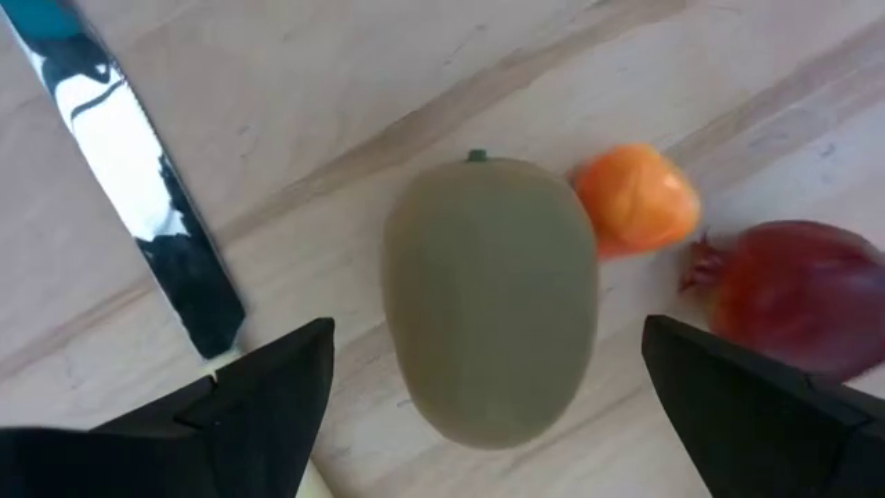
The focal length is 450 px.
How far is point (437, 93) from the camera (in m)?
0.120
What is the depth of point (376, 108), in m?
0.118
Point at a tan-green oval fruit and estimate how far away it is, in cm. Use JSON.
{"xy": [490, 246], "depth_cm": 8.9}
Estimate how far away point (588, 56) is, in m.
0.125
